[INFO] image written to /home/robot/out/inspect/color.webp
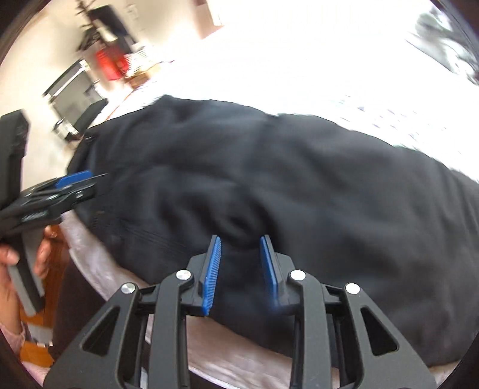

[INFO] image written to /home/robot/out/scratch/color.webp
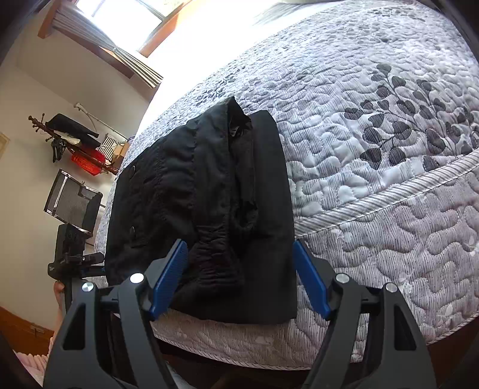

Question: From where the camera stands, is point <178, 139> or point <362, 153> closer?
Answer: Going with point <362, 153>.

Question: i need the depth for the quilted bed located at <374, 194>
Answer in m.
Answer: Depth: 0.13 metres.

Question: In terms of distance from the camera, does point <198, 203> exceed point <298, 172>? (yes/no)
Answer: no

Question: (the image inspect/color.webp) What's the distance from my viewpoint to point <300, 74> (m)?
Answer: Maybe 0.28 metres.

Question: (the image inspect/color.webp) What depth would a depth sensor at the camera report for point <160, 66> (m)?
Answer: It's 1.79 metres away.

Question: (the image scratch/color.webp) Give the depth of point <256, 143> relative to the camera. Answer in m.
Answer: Approximately 0.17 metres.

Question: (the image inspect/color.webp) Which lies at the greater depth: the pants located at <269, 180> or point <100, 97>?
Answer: Point <100, 97>, I'd say.

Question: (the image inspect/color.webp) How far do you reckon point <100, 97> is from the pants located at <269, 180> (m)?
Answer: Somewhere around 1.88 metres.

